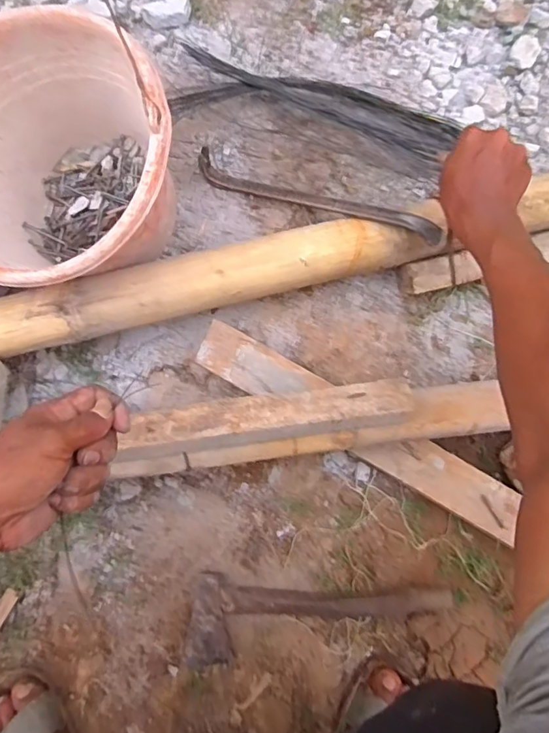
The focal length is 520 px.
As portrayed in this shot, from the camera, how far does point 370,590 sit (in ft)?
1.975

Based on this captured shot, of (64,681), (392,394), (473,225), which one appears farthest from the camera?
(64,681)

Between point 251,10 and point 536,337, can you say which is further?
point 251,10

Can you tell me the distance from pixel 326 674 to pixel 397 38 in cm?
83.9

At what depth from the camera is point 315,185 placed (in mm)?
659

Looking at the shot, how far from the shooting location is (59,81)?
23.05 inches

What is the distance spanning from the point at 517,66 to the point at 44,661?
984 millimetres

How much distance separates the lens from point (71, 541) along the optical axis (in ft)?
2.045

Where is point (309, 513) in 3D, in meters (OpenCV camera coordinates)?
(0.040, 0.172, 0.613)

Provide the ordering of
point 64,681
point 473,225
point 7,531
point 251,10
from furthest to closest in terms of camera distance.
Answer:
point 251,10 > point 64,681 > point 473,225 > point 7,531

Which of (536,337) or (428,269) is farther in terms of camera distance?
(428,269)

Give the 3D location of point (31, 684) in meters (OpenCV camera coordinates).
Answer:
(-0.260, 0.339, 0.552)

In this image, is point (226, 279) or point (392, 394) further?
point (226, 279)

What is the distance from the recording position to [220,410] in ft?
1.663

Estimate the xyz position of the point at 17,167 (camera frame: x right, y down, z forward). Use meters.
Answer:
(-0.331, -0.256, 0.651)

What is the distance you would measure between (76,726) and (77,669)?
2.09 inches

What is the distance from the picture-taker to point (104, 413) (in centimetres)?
37.0

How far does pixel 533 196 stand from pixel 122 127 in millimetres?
516

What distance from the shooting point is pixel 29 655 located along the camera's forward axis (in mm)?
586

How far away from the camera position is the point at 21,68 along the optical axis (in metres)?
0.558

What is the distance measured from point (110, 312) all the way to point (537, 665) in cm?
48.5

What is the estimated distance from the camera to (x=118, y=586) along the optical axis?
60.2cm

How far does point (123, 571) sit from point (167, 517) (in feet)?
0.256
